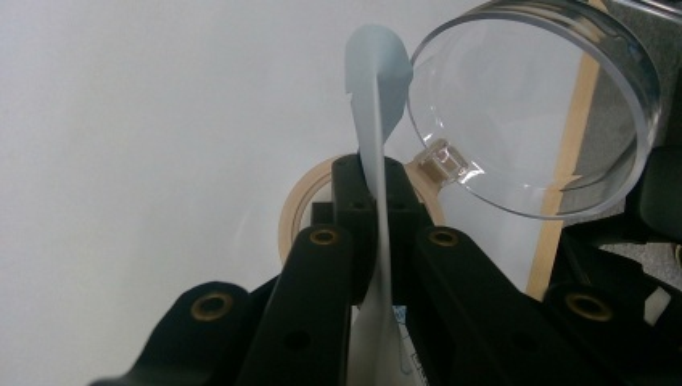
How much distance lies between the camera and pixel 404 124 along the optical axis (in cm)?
26.9

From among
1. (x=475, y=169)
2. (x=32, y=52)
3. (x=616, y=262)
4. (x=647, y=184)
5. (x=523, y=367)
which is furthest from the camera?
(x=616, y=262)

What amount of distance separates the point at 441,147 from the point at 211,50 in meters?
0.202

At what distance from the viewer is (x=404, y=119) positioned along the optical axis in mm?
269

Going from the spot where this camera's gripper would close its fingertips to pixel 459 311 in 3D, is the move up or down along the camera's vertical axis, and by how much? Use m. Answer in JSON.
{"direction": "down", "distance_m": 0.024}

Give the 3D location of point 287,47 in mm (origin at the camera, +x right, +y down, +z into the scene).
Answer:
(-42, -113, 269)

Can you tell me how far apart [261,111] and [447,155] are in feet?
0.521

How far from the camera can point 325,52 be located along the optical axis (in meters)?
0.271

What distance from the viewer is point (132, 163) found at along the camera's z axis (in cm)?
25.0

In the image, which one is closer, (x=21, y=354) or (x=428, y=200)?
(x=428, y=200)

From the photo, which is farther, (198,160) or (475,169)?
(198,160)

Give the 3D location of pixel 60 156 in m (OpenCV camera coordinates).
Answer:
(-0.200, -0.026, 0.246)

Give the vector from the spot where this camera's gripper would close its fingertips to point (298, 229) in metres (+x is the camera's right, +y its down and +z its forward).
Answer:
(-0.025, 0.021, 0.054)

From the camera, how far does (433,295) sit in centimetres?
6.7

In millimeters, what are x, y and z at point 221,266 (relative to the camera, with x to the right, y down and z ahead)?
(-85, 51, 246)

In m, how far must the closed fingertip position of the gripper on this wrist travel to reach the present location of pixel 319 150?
0.158

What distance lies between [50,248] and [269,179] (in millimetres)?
156

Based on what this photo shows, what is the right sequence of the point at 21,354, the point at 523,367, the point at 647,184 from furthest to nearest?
the point at 647,184
the point at 21,354
the point at 523,367

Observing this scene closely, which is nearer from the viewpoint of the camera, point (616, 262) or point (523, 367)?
point (523, 367)

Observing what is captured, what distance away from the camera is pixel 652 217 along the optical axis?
0.313m

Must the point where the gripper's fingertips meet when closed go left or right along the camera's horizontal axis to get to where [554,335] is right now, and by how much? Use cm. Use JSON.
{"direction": "right", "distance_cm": 2.8}

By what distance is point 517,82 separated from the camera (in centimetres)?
27.0

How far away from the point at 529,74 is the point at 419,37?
0.306 ft

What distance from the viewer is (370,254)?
0.090 m

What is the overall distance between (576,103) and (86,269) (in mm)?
391

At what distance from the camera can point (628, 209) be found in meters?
0.336

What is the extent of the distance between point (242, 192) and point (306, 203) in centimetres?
10.7
